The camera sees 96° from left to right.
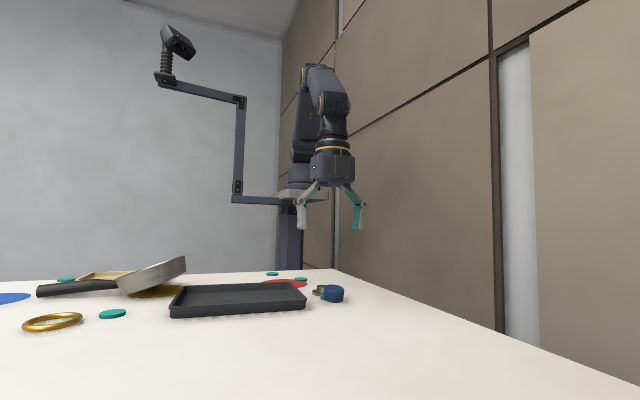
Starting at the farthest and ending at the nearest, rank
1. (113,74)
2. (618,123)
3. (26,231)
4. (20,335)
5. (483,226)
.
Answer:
(113,74) → (26,231) → (483,226) → (618,123) → (20,335)

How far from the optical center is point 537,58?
0.579m

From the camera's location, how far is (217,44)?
2551 millimetres

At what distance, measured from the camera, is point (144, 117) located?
2.308 meters

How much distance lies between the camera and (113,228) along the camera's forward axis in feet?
7.171

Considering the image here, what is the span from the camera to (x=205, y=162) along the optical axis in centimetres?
245.3

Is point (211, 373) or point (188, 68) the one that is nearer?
point (211, 373)

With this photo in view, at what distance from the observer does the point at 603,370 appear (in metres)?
0.461

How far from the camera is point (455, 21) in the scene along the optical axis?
2.565 feet

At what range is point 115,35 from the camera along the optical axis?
2.271 metres

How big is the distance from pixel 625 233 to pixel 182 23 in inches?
118.65

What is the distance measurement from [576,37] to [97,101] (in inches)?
108.68

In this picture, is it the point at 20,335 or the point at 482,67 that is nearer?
the point at 20,335

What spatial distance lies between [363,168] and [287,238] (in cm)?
42.3

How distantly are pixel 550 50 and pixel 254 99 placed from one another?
2.410m

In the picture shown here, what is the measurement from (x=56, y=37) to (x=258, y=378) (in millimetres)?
2976

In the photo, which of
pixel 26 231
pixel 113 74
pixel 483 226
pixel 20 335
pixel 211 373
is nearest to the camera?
pixel 211 373

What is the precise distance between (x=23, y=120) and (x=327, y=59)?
2.165 m

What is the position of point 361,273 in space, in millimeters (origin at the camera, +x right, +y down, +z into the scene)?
(168, 298, 1179)

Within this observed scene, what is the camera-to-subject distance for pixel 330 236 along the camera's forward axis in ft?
4.880

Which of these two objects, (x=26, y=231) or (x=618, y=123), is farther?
(x=26, y=231)

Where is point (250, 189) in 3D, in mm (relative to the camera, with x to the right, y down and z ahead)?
(-616, -93, 2576)

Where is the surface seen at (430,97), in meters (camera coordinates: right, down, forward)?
(0.326, -0.302, 0.857)
